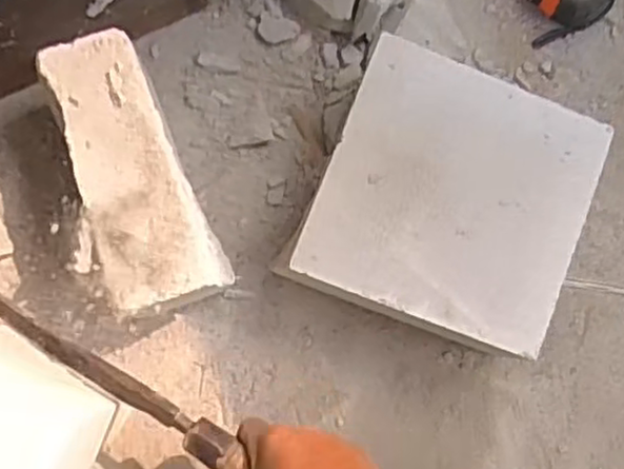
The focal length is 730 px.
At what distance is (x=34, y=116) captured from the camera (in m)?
0.650

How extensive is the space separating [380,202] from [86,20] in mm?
279

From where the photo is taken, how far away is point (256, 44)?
66.5 cm

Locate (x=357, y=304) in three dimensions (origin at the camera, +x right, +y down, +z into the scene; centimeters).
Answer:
(4.2, 6.2, 65.0)

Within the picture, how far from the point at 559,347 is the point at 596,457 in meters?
0.107

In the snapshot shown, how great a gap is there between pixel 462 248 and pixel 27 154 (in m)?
0.370

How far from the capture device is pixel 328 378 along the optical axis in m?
0.636

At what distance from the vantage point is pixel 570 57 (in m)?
0.682

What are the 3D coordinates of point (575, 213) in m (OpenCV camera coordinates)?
(0.208, -0.017, 0.559)

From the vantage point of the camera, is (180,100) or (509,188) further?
(180,100)

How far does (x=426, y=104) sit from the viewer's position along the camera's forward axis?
1.848ft

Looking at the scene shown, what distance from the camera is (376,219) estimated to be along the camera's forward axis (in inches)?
21.71

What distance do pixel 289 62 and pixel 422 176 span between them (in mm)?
183

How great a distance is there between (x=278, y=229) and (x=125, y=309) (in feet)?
0.534

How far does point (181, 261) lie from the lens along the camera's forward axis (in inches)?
21.31

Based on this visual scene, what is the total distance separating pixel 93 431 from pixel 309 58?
1.214ft

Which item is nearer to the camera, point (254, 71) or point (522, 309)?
point (522, 309)

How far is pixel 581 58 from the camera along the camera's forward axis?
0.682 meters

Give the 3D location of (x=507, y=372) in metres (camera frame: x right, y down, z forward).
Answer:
(0.178, 0.125, 0.641)

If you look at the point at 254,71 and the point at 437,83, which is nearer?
the point at 437,83

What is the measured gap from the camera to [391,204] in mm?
553
